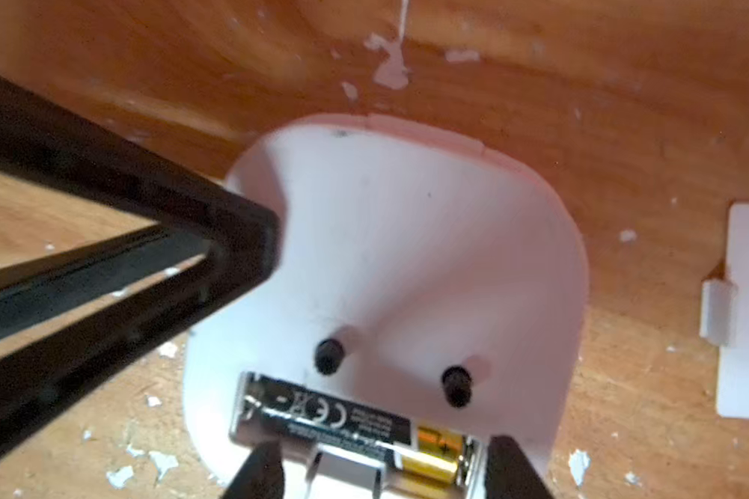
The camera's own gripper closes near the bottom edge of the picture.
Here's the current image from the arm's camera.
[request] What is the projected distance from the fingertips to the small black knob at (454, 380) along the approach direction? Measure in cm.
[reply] 2.0 cm.
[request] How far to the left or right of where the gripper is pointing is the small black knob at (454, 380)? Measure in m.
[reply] 0.014 m to the right.
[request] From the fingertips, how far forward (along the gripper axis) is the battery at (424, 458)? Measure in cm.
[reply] 1.5 cm.
